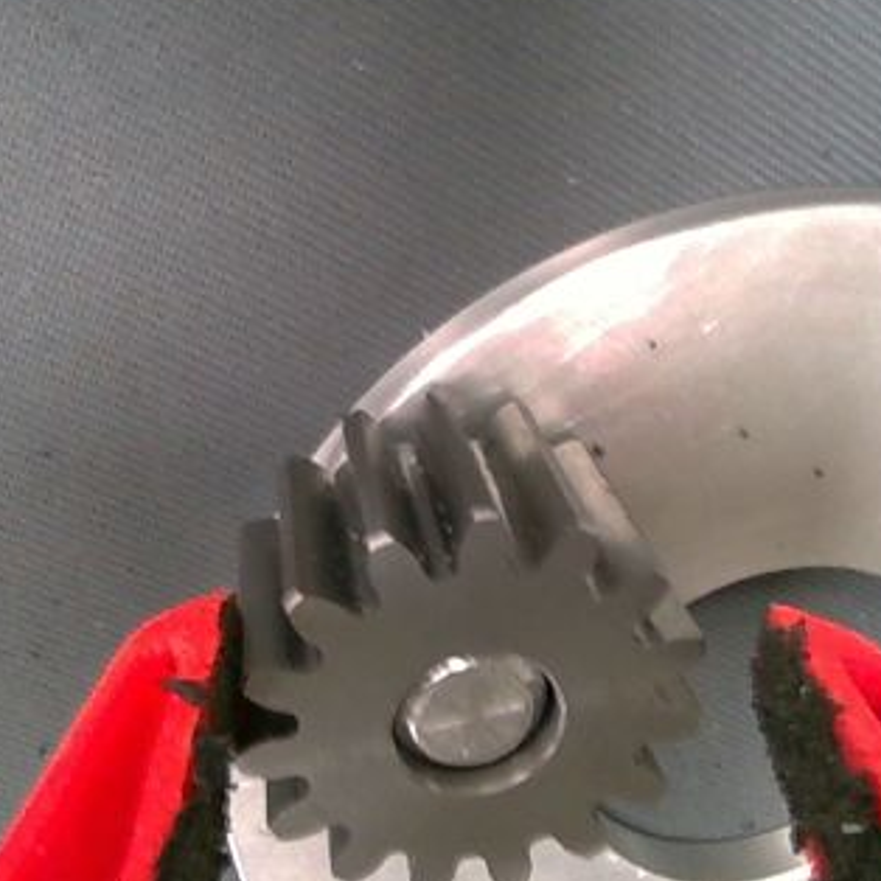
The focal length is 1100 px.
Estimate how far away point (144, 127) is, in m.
0.112
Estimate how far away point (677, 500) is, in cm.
13.2
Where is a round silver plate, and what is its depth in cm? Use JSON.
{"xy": [868, 382], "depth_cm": 12.9}
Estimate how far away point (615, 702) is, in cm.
9.4
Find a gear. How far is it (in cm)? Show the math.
Pixel: (475, 643)
Edges: (249, 646), (700, 639)
Apparent span = √((700 − 249)² + (646 − 639)²) = 451 px
True span ≈ 3.8 cm
Depth = focal length × true span / apparent span = 1100 × 3.8 / 451 = 9.3 cm
